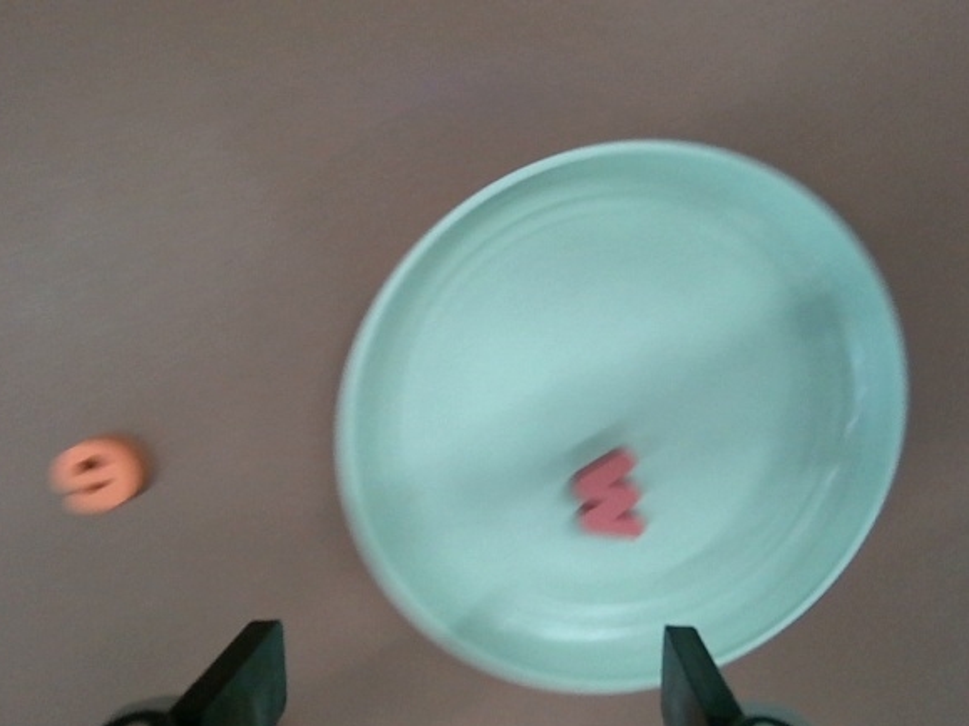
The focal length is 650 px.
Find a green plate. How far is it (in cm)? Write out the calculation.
Position in the image: (653, 300)
Opposite edges: (346, 507), (896, 323)
Size in pixels = sqrt((896 - 346)^2 + (507 - 323)^2) = 580 px
Physical size: about 19.9 cm
Distance from the camera = focal length * physical size / size in pixels = 650 * 19.9 / 580 = 22.3 cm
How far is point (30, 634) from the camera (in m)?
0.247
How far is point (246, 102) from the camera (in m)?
0.205
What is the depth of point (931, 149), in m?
0.231
